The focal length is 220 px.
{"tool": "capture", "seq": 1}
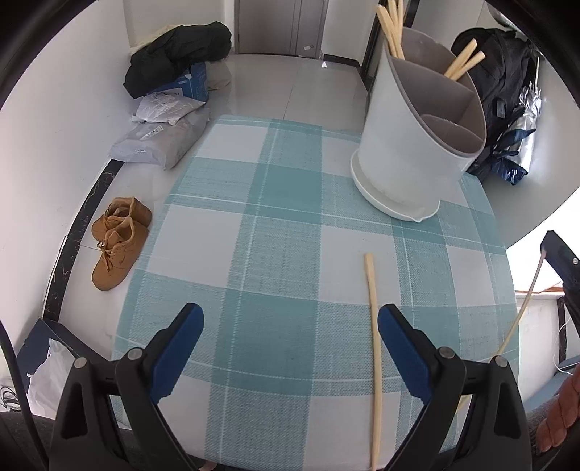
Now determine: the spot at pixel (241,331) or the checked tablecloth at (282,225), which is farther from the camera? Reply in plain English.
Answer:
The checked tablecloth at (282,225) is further away.
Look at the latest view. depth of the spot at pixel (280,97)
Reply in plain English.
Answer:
Its depth is about 110.7 cm.
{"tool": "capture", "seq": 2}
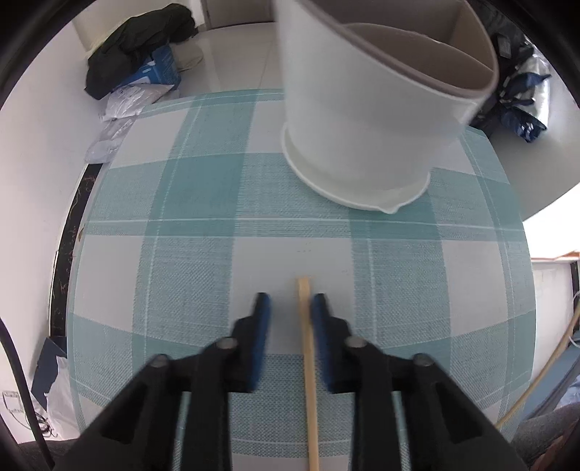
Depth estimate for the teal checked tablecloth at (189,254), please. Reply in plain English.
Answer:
The camera is 13.7 cm from the teal checked tablecloth at (189,254).
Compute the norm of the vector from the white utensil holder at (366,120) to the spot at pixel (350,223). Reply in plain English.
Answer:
I'd say 7.8 cm.
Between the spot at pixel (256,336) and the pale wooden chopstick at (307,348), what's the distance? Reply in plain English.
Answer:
Close to 4.5 cm.
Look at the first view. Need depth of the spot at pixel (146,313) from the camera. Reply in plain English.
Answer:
14.8 cm or so.
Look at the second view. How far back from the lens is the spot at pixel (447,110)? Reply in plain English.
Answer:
It's 5.6 cm away.
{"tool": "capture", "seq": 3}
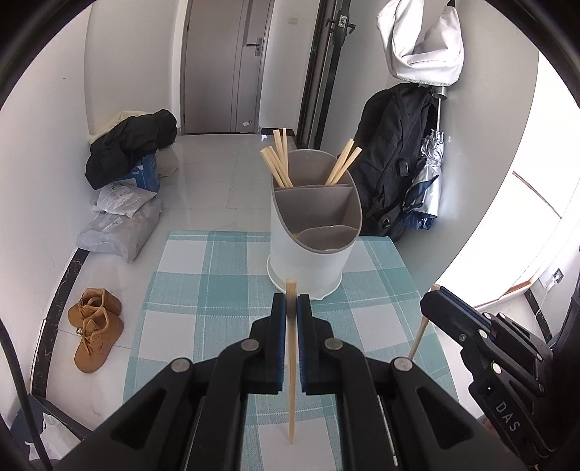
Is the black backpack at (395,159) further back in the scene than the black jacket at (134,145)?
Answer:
no
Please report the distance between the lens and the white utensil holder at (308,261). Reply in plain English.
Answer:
25.5 cm, roughly.
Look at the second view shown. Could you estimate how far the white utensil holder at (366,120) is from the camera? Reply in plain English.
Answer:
I'd estimate 7.5 cm.
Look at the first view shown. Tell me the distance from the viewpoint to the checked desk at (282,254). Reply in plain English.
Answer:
It's about 18.6 cm away.
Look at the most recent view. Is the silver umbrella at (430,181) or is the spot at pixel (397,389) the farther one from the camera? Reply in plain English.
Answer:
The silver umbrella at (430,181) lies farther out.
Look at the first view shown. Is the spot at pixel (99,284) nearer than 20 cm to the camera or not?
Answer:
no
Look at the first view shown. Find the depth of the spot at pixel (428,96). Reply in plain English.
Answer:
Around 14.0 cm.
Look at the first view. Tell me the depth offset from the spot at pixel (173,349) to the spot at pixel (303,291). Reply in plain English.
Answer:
By about 10.0 cm.
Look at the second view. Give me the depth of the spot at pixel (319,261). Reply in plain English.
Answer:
Its depth is about 13.6 cm.
